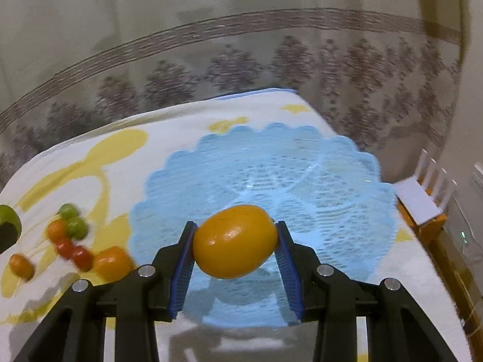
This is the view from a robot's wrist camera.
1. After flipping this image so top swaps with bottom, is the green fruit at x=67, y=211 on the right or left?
left
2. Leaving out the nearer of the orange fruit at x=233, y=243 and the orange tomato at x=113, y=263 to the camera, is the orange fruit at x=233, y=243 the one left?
no
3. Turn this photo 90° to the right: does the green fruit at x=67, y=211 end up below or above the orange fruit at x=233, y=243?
above
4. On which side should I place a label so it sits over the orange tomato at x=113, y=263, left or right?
left
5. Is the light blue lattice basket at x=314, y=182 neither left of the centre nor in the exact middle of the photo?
yes
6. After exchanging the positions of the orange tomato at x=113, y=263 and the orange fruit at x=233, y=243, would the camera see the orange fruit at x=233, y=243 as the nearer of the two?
no
